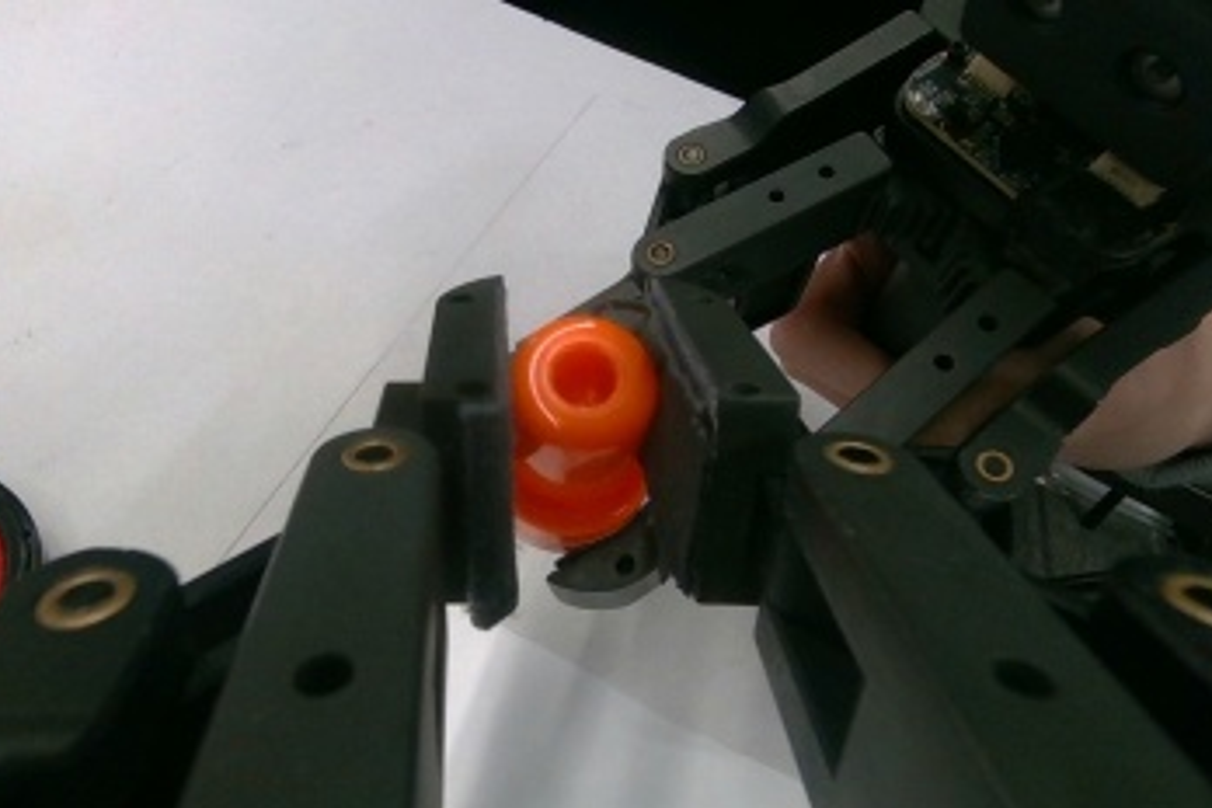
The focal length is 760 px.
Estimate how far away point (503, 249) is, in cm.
28.8
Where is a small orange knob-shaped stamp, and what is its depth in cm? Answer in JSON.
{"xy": [579, 363], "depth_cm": 10.5}
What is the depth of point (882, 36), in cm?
14.3
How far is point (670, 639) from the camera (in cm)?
20.2
